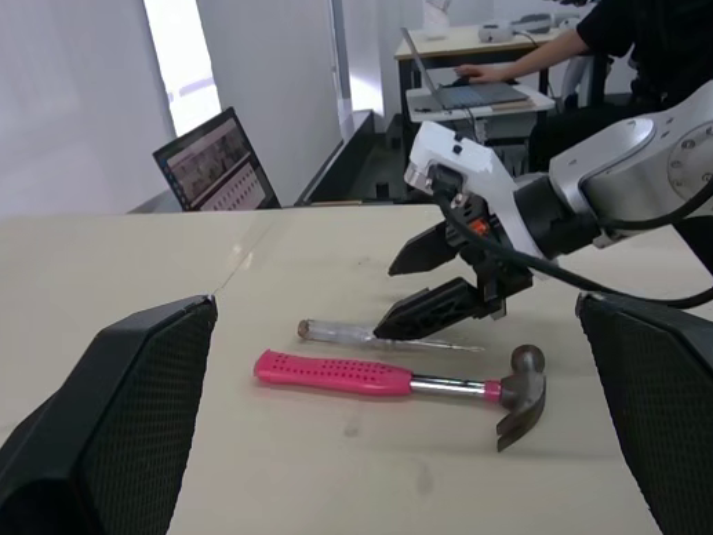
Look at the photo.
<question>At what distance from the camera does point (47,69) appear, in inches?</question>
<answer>35.3</answer>
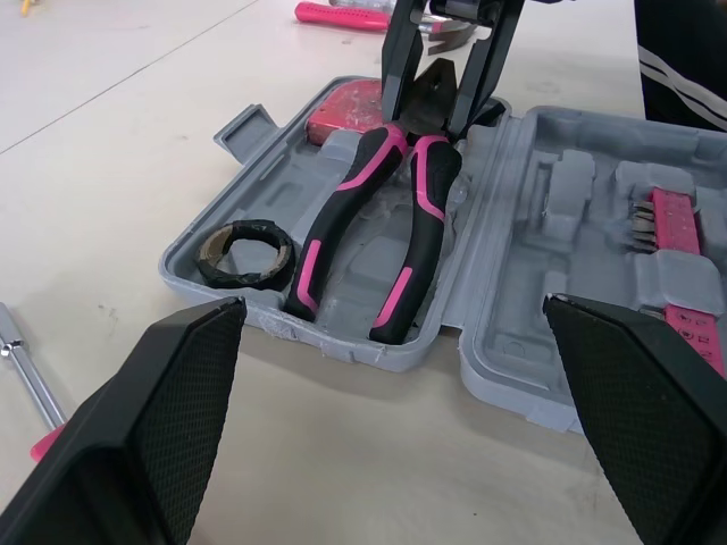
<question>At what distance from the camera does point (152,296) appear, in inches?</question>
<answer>7.3</answer>
